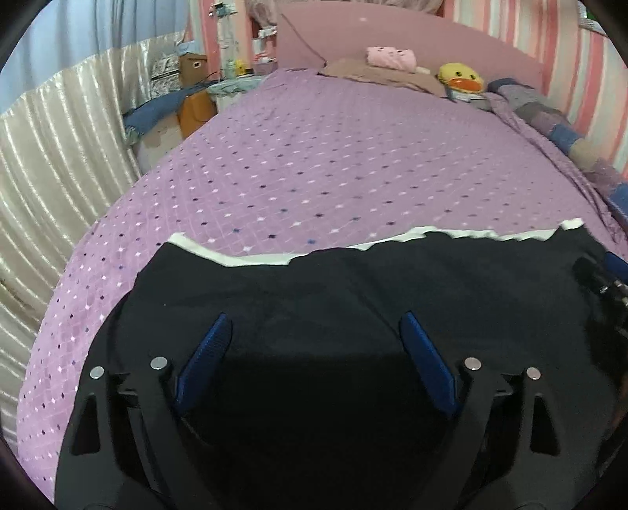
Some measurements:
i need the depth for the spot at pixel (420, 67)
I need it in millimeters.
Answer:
1070
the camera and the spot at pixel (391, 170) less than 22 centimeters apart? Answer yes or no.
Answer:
No
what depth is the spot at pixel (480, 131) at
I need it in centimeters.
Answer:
62.9
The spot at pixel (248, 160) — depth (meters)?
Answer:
0.428
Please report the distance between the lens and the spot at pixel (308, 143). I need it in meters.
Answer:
0.470
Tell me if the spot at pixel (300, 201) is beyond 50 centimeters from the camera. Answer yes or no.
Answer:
No
